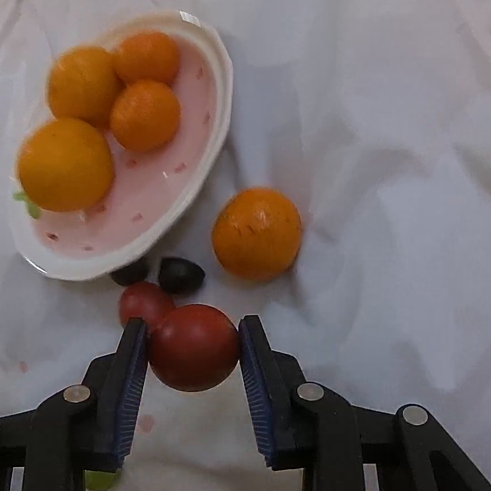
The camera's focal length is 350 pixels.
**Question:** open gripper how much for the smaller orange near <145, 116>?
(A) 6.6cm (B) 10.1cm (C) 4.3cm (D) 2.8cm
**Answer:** (C)

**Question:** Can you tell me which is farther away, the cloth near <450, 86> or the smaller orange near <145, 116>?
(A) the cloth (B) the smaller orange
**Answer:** (B)

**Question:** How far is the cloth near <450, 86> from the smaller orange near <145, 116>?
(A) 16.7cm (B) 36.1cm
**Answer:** (A)

